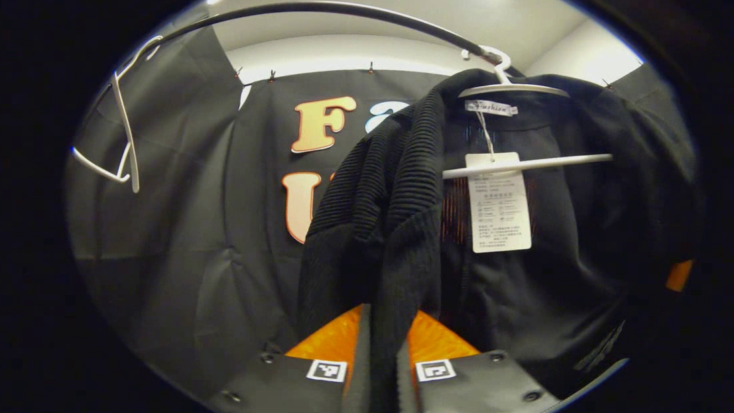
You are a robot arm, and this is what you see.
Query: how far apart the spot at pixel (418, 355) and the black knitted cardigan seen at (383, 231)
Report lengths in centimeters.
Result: Roughly 8.4 centimeters in a straight line.
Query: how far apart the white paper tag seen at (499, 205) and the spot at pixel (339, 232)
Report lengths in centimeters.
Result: Roughly 11.7 centimeters in a straight line.
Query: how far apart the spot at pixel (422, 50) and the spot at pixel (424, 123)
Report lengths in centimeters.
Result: Roughly 161.6 centimeters in a straight line.
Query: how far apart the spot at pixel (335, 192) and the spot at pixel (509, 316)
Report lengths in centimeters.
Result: Roughly 17.7 centimeters in a straight line.
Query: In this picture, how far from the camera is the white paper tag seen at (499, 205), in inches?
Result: Its depth is about 5.1 inches.
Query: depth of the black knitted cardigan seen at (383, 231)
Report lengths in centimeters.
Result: Estimated at 13.0 centimeters.
